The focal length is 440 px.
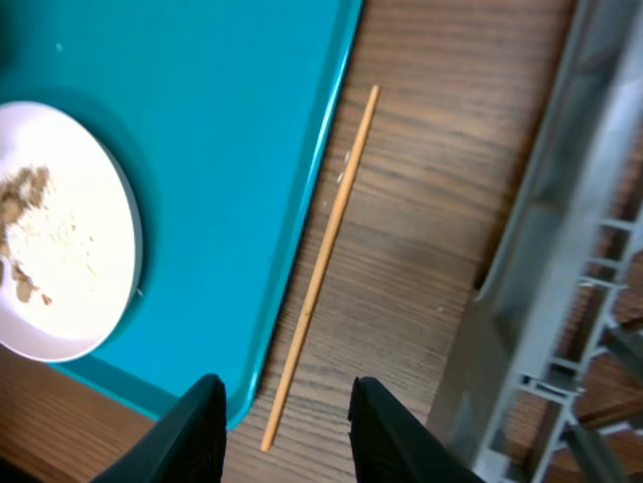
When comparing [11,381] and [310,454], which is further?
[11,381]

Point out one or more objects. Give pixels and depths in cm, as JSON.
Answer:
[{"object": "chopstick", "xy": [320, 262], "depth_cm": 26.5}, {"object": "dish rack", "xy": [612, 270], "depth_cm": 21.0}, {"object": "teal tray", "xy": [225, 134], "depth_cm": 26.9}]

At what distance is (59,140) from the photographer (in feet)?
0.95

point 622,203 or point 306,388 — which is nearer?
point 622,203

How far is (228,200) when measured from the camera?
0.899 ft

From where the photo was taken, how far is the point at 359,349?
0.875 ft

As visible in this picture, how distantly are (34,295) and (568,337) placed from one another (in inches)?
14.17

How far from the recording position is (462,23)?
23.0 centimetres

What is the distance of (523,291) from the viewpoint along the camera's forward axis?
0.590 feet

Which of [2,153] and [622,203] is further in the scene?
[2,153]

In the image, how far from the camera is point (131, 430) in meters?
0.32

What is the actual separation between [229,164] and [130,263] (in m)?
0.10

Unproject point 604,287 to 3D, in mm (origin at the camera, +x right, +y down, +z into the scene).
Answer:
(132, 22, 214)

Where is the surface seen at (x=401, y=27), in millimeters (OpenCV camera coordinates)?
(43, -116, 238)

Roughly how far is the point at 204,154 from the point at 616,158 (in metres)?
0.22

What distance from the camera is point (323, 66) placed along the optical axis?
24.8cm

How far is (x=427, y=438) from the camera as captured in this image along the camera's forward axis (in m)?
0.07

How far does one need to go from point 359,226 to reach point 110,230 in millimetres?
173
